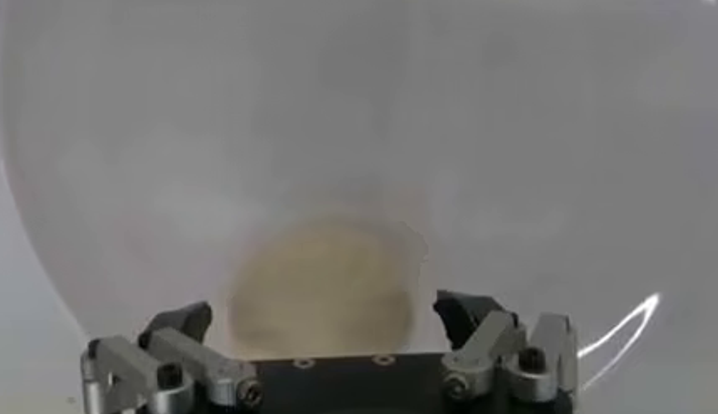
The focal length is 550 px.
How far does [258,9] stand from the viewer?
23.9cm

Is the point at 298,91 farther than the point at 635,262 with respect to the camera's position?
No

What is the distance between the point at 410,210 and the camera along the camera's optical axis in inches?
10.16

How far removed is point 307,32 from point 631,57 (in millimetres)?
152

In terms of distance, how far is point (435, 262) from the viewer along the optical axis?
0.261 m

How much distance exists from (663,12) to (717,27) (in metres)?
0.030

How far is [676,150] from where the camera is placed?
10.95 inches

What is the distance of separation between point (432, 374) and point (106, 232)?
15.5 cm

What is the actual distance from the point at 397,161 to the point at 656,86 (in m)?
0.129

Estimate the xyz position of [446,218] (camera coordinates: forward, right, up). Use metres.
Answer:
(0.261, 0.039, -0.005)

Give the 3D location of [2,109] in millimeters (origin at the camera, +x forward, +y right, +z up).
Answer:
(224, -157, 43)

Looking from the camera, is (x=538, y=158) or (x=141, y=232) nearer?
(x=141, y=232)

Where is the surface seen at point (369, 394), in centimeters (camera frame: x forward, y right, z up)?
(15.3, 0.2, -5.0)

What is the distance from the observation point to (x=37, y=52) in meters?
0.222

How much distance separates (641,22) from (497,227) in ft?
0.381

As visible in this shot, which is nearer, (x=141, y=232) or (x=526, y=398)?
(x=526, y=398)

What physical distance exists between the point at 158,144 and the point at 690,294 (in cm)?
26.2

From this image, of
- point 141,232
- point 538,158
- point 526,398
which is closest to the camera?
point 526,398

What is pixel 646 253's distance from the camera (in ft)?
0.915

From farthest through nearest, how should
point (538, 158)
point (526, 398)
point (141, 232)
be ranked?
point (538, 158) > point (141, 232) > point (526, 398)

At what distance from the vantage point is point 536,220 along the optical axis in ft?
0.880

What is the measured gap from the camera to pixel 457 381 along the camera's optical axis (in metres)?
0.154

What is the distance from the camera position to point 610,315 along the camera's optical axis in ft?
0.907
